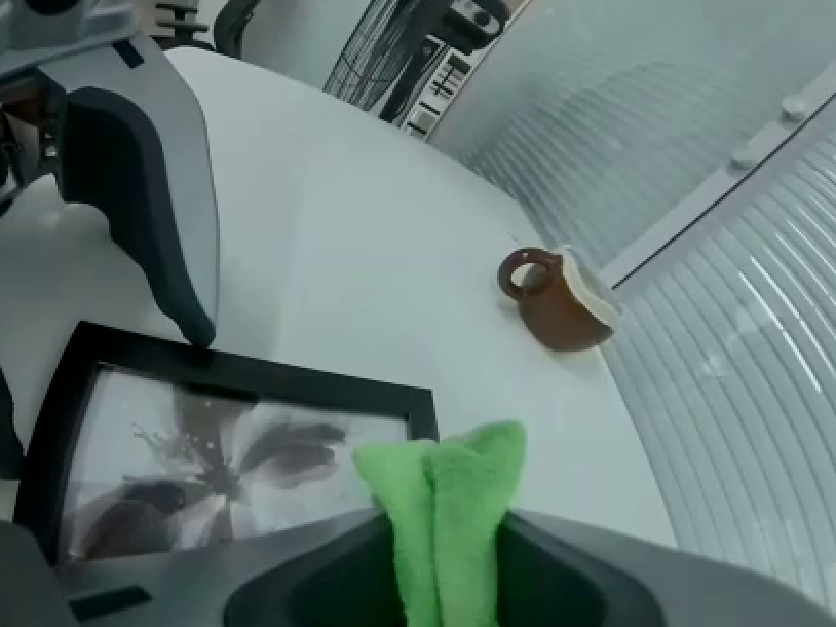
The green cloth seen at x=446, y=496 appears at a camera distance of 10 cm.
The width across the brown cup seen at x=570, y=319 works out to 7 cm.
Between the green cloth seen at x=446, y=496 and the brown cup seen at x=570, y=319, the distance is 20 cm.
